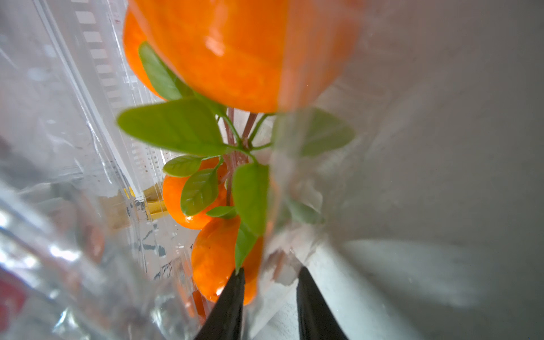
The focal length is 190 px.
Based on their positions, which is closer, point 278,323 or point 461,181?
point 461,181

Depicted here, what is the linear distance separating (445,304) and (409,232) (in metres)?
0.02

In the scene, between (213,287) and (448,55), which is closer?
(448,55)

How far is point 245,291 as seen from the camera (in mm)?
94

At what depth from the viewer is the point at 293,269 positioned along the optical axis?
0.374 ft

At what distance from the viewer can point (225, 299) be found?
7.2 centimetres

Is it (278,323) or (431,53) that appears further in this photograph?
(278,323)

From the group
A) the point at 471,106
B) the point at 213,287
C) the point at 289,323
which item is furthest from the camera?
the point at 289,323

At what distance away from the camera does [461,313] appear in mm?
58

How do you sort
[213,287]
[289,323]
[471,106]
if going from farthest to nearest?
[289,323]
[213,287]
[471,106]

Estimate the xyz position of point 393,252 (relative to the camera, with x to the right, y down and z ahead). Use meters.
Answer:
(0.047, 0.030, 0.073)

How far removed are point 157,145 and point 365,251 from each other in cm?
9.3

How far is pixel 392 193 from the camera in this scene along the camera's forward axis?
0.224 feet

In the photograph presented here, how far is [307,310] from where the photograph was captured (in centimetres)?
7.1

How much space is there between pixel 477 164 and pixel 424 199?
1.6cm

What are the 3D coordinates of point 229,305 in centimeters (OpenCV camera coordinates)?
(-1.5, 4.7, 7.0)

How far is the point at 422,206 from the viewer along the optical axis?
61mm

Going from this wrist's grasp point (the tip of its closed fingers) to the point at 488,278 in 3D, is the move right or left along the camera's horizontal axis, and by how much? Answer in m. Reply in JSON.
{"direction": "right", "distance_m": 0.058}

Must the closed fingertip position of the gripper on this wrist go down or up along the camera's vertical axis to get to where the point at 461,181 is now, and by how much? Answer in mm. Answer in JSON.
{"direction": "up", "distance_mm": 47}

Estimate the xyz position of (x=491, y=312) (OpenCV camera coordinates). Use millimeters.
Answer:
(60, 37, 52)

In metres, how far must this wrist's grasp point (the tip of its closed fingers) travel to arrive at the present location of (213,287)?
0.03

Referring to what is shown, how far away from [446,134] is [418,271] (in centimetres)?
4.5

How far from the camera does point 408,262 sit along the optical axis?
68mm

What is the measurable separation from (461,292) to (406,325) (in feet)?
0.09

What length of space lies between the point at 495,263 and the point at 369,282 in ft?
0.15

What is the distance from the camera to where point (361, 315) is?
93 mm

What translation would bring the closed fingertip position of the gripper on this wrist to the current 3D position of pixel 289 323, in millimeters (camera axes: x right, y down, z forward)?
(16, 74, 69)
